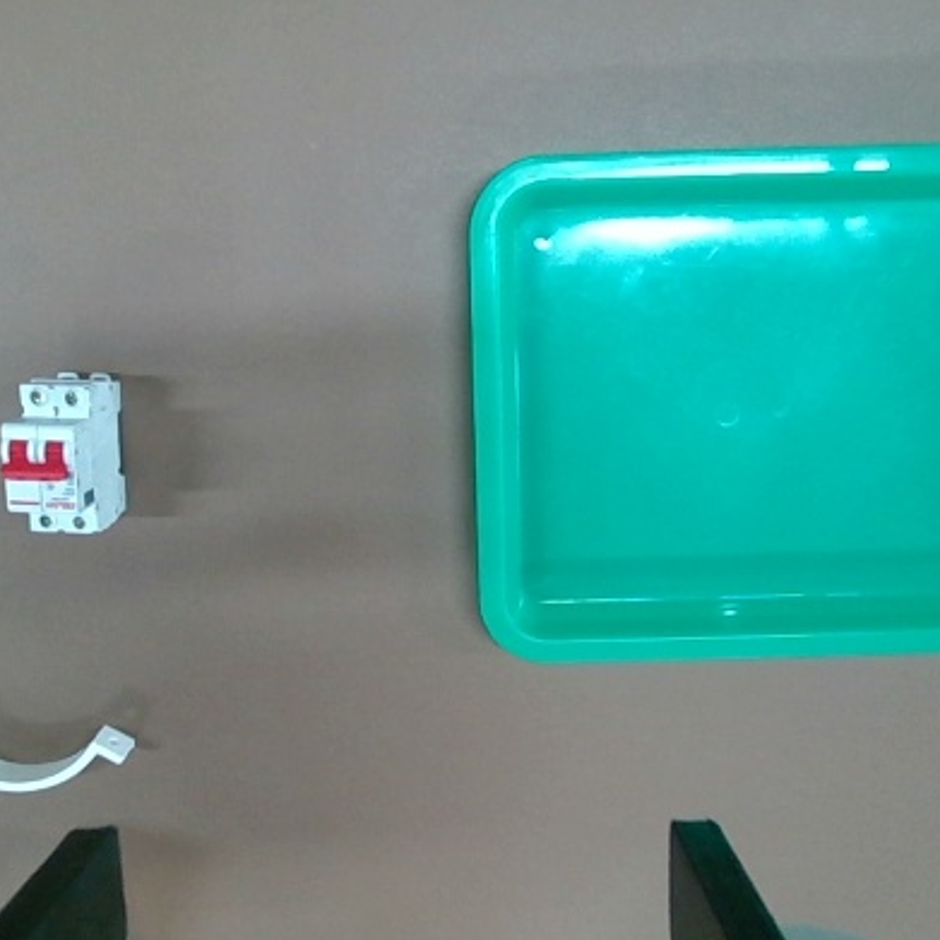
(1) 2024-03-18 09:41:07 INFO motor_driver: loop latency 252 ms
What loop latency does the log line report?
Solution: The log line reports a loop latency of 252 ms.
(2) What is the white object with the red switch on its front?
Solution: It is a circuit breaker.
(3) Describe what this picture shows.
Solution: A gripper's two dark fingers reach in from the bottom of the view over a plain grey-brown surface holding a green tray, a white circuit breaker with a red switch, and a curved white piece at the left edge.
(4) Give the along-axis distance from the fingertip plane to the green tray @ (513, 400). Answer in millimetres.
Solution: 336
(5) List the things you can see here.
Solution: Green tray, circuit breaker, curved white piece, dark gripper fingers
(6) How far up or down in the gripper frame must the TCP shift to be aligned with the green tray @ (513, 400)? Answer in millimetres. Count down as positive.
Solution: -74
